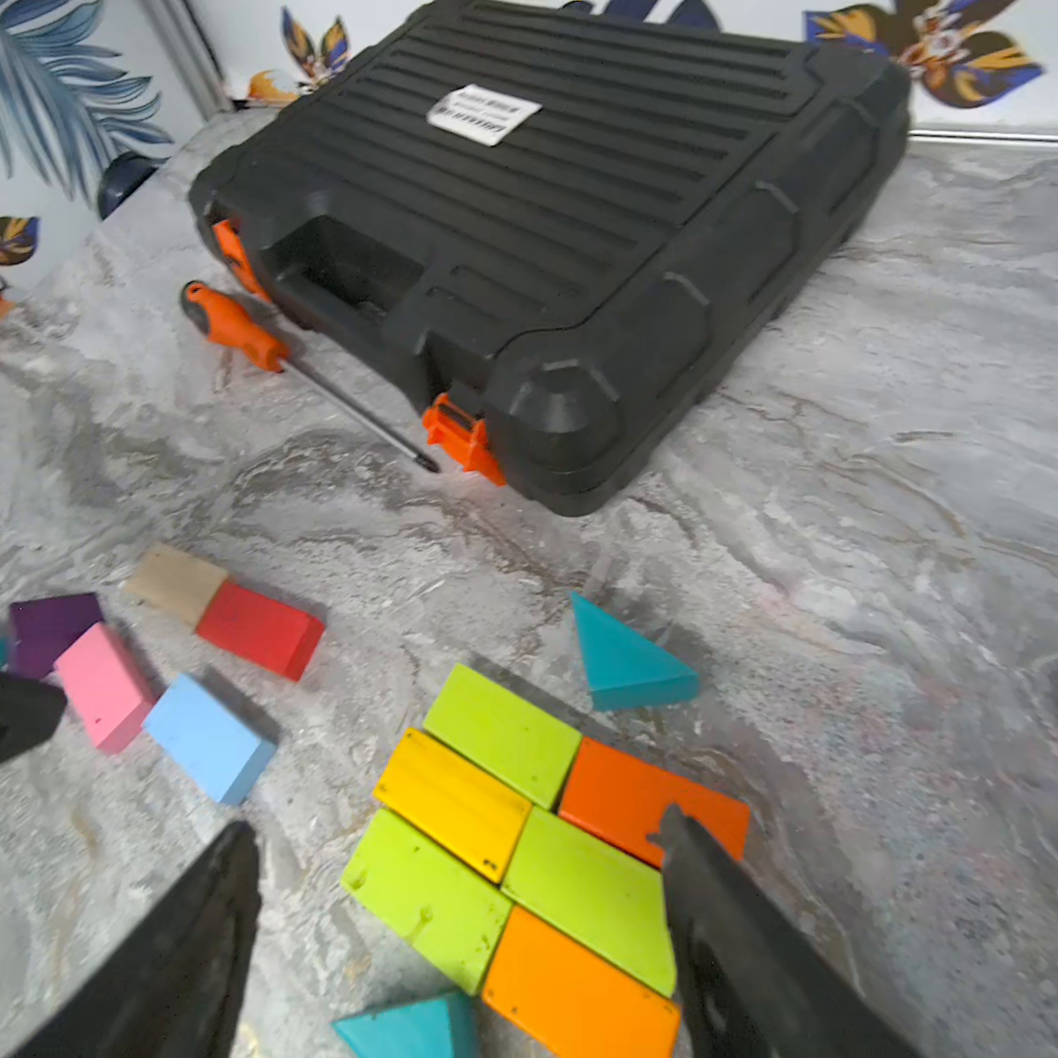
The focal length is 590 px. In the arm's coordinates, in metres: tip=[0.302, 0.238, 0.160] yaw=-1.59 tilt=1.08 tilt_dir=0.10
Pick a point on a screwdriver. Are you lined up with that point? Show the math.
Screwdriver: pixel (217, 314)
Going straight down, the gripper lands at: (553, 911)
Gap right in the image: about -0.204 m
Gap up in the image: about 0.326 m
Image right, in the arm's axes = (cos(yaw), sin(yaw)) = (cos(-1.59), sin(-1.59)) = (-0.019, -1.000)
Image up, in the arm's axes = (-sin(yaw), cos(yaw)) = (1.000, -0.019)
Move = gap right * image right + gap up * image up = -0.204 * (-0.019, -1.000) + 0.326 * (1.000, -0.019) = (0.330, 0.198) m
Target = tip + move = (0.302, 0.238) + (0.330, 0.198) = (0.632, 0.436) m
Length of the move = sqrt(0.330^2 + 0.198^2) = 0.385 m
Lined up (within 0.02 m)? 0.385 >= 0.02, so no
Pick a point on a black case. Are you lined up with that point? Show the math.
Black case: pixel (552, 277)
Going straight down, the gripper lands at: (553, 911)
Gap right in the image: about 0.024 m
Gap up in the image: about 0.226 m
Image right, in the arm's axes = (cos(yaw), sin(yaw)) = (cos(-1.59), sin(-1.59)) = (-0.019, -1.000)
Image up, in the arm's axes = (-sin(yaw), cos(yaw)) = (1.000, -0.019)
Move = gap right * image right + gap up * image up = 0.024 * (-0.019, -1.000) + 0.226 * (1.000, -0.019) = (0.226, -0.028) m
Target = tip + move = (0.302, 0.238) + (0.226, -0.028) = (0.528, 0.210) m
Length of the move = sqrt(0.226^2 + (-0.028)^2) = 0.228 m
Lined up (within 0.02 m)? 0.228 >= 0.02, so no
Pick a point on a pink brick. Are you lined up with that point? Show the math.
Pink brick: pixel (105, 685)
Going straight down, the gripper lands at: (553, 911)
Gap right in the image: about -0.215 m
Gap up in the image: about 0.089 m
Image right, in the arm's axes = (cos(yaw), sin(yaw)) = (cos(-1.59), sin(-1.59)) = (-0.019, -1.000)
Image up, in the arm's axes = (-sin(yaw), cos(yaw)) = (1.000, -0.019)
Move = gap right * image right + gap up * image up = -0.215 * (-0.019, -1.000) + 0.089 * (1.000, -0.019) = (0.093, 0.213) m
Target = tip + move = (0.302, 0.238) + (0.093, 0.213) = (0.395, 0.451) m
Length of the move = sqrt(0.093^2 + 0.213^2) = 0.232 m
Lined up (within 0.02 m)? 0.232 >= 0.02, so no
